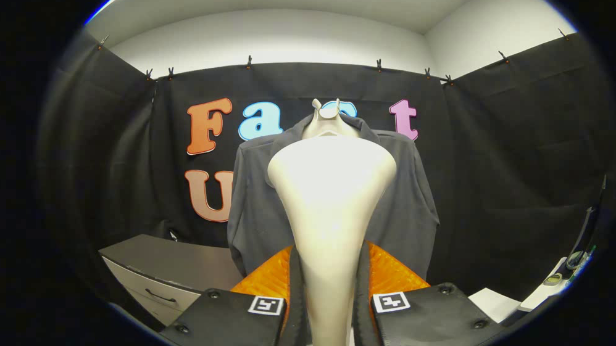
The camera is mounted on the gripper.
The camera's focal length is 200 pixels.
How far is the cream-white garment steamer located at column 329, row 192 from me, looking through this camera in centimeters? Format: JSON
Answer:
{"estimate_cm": 13.0}
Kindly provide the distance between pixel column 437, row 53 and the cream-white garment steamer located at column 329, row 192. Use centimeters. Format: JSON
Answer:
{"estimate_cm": 209.7}
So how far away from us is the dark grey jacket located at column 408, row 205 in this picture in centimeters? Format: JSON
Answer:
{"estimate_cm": 36.7}
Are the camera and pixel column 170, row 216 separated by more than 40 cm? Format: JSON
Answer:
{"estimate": true}
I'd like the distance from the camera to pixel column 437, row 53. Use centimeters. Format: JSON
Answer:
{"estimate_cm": 123.9}
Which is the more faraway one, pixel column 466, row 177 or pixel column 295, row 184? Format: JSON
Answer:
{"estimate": "pixel column 466, row 177"}
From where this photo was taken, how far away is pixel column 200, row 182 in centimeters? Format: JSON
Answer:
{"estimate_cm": 101.1}
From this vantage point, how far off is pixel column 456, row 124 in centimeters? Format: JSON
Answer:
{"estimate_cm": 109.5}
